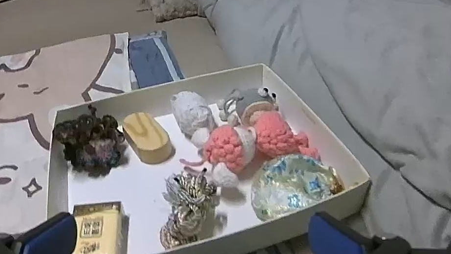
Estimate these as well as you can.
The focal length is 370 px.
Prompt: The white tray at pixel x=135, y=184 and the grey duvet at pixel x=439, y=60: which of them is farther from the lens?
Response: As for the white tray at pixel x=135, y=184 and the grey duvet at pixel x=439, y=60, the farther away is the white tray.

Prompt: What's the range from the camera to the pink crochet toy at pixel x=276, y=140? I need it in inches.
Response: In this image, the depth of the pink crochet toy at pixel x=276, y=140 is roughly 16.2 inches.

Prompt: Could you tell me the width of the wooden oval block at pixel x=148, y=140? I need it in inches.
Response: For the wooden oval block at pixel x=148, y=140, the width is 1.9 inches.

Prompt: How far is the grey duvet at pixel x=439, y=60 away from the wooden oval block at pixel x=148, y=140? I need it in inches.
Response: The direct distance between the grey duvet at pixel x=439, y=60 and the wooden oval block at pixel x=148, y=140 works out to 14.2 inches.

